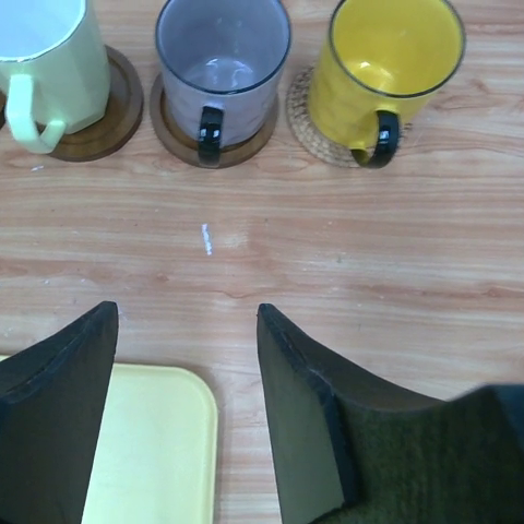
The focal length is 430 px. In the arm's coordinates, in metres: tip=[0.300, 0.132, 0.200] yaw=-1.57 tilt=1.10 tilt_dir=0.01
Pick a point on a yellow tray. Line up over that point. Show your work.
Yellow tray: pixel (153, 475)
Going straight down, the gripper lands at: (198, 339)
Error right in the image ≈ -0.032 m
Error up in the image ≈ -0.098 m
Image right, in the arm's axes = (cos(yaw), sin(yaw)) = (cos(-1.57), sin(-1.57)) = (0.001, -1.000)
Image up, in the arm's axes = (-sin(yaw), cos(yaw)) = (1.000, 0.001)
Move = error right · image right + error up · image up = -0.032 · (0.001, -1.000) + (-0.098) · (1.000, 0.001) = (-0.098, 0.032) m
Target = tip + move = (0.300, 0.132) + (-0.098, 0.032) = (0.202, 0.164) m
Distance to move = √((-0.098)² + 0.032²) = 0.103 m
Already lined up (within 0.02 m)? 0.103 ≥ 0.02, so no
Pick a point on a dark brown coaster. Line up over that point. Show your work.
Dark brown coaster: pixel (104, 137)
Going straight down, the gripper lands at: (198, 339)
Error right in the image ≈ -0.079 m
Error up in the image ≈ 0.164 m
Image right, in the arm's axes = (cos(yaw), sin(yaw)) = (cos(-1.57), sin(-1.57)) = (0.001, -1.000)
Image up, in the arm's axes = (-sin(yaw), cos(yaw)) = (1.000, 0.001)
Move = error right · image right + error up · image up = -0.079 · (0.001, -1.000) + 0.164 · (1.000, 0.001) = (0.164, 0.079) m
Target = tip + move = (0.300, 0.132) + (0.164, 0.079) = (0.464, 0.211) m
Distance to move = √(0.164² + 0.079²) = 0.182 m
Already lined up (within 0.02 m)? 0.182 ≥ 0.02, so no
